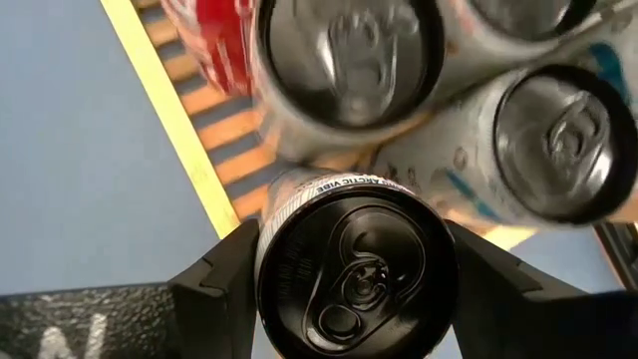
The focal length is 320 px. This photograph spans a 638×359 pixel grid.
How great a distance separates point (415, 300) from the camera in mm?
81

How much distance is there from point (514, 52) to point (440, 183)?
0.169ft

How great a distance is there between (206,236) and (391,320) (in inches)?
6.89

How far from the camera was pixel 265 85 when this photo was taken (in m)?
0.094

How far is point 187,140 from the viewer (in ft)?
0.703

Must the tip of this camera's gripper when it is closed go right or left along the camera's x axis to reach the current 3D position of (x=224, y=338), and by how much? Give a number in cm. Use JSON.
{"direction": "left", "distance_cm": 3.0}

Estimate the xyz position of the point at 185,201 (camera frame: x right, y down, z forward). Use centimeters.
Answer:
(-9.5, 1.4, 22.4)

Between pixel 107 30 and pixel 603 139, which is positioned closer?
pixel 603 139

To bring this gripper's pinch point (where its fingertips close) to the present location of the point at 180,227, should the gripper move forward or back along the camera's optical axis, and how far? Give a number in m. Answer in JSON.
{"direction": "forward", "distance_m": 0.113}

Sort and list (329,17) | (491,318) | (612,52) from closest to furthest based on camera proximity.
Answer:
(491,318), (329,17), (612,52)

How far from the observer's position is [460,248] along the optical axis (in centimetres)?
8.4

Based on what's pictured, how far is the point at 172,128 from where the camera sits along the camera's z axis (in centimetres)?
21.3

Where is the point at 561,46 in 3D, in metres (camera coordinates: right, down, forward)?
(0.083, -0.047, 0.111)

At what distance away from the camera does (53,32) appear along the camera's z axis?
21.1cm

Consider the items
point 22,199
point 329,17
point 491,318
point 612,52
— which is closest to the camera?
point 491,318

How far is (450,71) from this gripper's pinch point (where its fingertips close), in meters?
0.069

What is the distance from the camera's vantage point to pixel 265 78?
0.090 m

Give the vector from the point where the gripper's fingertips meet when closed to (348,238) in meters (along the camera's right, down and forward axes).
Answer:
(-0.004, -0.005, -0.030)

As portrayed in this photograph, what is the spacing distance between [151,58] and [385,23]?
18.0cm

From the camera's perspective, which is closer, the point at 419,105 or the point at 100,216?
the point at 419,105

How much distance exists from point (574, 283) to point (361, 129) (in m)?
0.299

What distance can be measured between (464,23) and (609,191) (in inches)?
2.79

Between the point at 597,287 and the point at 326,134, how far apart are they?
0.327 metres

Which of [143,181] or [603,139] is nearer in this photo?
[603,139]

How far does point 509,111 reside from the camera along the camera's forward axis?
0.104m

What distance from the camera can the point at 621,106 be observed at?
4.06 inches

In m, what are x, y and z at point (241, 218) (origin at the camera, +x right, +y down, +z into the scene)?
(-0.057, 0.026, 0.225)
